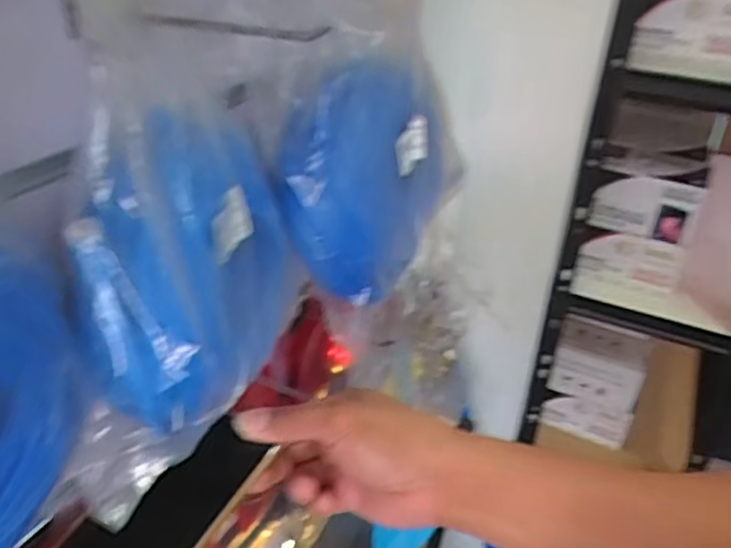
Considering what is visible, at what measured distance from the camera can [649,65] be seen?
0.844m

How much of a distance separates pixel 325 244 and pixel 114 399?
0.175 metres

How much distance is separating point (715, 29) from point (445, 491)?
0.752 m

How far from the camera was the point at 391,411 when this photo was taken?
40.4 cm

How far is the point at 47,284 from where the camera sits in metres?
0.284

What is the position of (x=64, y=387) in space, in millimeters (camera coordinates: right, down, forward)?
(-134, 50, 296)

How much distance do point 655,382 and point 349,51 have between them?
37.77 inches

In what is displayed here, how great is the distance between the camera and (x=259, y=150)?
0.401 metres

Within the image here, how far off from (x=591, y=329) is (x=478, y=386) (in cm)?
24.1

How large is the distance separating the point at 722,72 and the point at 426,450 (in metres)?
0.693

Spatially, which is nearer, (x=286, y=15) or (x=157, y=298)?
(x=157, y=298)

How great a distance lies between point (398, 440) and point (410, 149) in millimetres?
205

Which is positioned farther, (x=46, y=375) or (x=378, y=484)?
(x=378, y=484)

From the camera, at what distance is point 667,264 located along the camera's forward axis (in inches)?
39.49

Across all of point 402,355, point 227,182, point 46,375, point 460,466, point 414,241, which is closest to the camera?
point 46,375

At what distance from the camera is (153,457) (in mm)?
327

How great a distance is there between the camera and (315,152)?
1.353 ft

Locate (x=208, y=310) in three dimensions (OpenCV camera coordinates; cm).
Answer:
(-7.6, 1.8, 32.2)

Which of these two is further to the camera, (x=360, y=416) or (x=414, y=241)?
(x=414, y=241)

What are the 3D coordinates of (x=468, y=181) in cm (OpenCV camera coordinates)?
(18.4, -16.5, 118.4)

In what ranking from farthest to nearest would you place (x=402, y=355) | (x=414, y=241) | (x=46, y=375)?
(x=402, y=355)
(x=414, y=241)
(x=46, y=375)

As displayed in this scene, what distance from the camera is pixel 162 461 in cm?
33.0

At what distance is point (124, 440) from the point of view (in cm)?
31.4
